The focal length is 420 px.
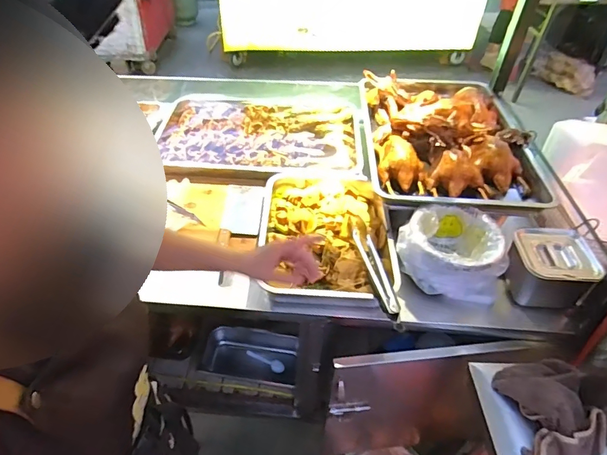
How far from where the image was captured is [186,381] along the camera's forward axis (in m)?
1.286

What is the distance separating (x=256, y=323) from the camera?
1.390m

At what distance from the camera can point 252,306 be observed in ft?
2.926

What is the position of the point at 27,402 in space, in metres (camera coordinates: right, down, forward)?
(-0.231, 0.146, 0.335)

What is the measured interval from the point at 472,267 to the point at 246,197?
1.916 feet

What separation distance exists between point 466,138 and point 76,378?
1.022 metres

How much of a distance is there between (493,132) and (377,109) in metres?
0.313

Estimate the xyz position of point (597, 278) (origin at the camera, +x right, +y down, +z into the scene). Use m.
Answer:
(0.552, 0.096, 0.844)

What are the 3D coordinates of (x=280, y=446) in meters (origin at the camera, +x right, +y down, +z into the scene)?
(-0.080, 0.731, 1.409)

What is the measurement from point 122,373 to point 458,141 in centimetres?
91.6

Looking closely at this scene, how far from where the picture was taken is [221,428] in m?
1.372

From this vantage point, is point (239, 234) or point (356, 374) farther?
point (356, 374)

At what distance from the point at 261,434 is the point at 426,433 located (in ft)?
1.728

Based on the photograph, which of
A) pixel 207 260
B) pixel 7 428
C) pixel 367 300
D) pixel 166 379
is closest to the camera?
pixel 7 428

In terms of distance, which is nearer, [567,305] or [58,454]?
[58,454]

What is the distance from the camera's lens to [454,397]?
4.441ft

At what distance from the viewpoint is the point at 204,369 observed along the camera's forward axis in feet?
4.244

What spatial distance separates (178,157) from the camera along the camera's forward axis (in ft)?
3.969

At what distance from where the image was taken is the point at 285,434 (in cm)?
141.9

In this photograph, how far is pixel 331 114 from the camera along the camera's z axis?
1326 millimetres

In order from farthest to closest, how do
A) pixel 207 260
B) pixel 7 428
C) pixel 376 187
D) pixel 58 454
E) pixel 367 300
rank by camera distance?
pixel 376 187, pixel 367 300, pixel 207 260, pixel 58 454, pixel 7 428

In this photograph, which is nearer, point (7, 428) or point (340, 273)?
point (7, 428)

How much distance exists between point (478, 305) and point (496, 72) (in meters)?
0.772
